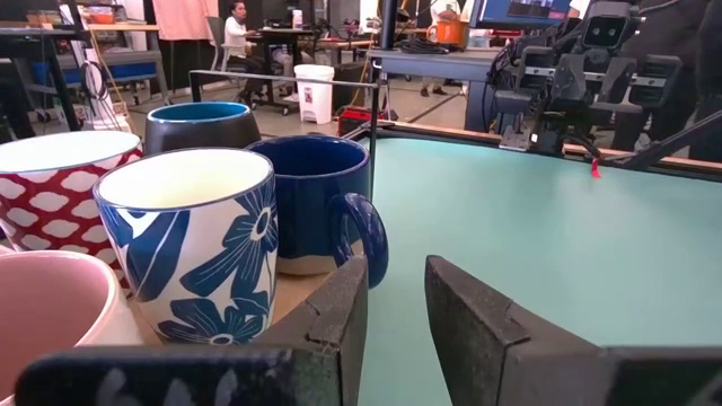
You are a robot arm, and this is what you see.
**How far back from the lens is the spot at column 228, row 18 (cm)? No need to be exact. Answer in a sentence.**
The distance between the lens and the spot at column 228, row 18 is 380 centimetres.

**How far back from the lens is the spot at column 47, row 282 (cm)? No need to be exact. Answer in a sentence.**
The distance between the lens and the spot at column 47, row 282 is 16 centimetres.

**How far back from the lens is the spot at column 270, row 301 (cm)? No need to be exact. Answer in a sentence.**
The distance between the lens and the spot at column 270, row 301 is 22 centimetres.

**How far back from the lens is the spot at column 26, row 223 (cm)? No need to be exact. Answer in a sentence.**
The distance between the lens and the spot at column 26, row 223 is 21 centimetres.

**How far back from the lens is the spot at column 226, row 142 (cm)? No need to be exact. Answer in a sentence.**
The distance between the lens and the spot at column 226, row 142 is 30 centimetres.

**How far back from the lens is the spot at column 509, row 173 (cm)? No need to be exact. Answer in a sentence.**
The distance between the lens and the spot at column 509, row 173 is 61 centimetres.

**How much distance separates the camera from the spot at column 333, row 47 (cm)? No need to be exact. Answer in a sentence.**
The spot at column 333, row 47 is at a depth of 429 centimetres.

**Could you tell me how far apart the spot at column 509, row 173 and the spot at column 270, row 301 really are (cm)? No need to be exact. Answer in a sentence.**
The spot at column 509, row 173 and the spot at column 270, row 301 sit about 51 centimetres from each other.

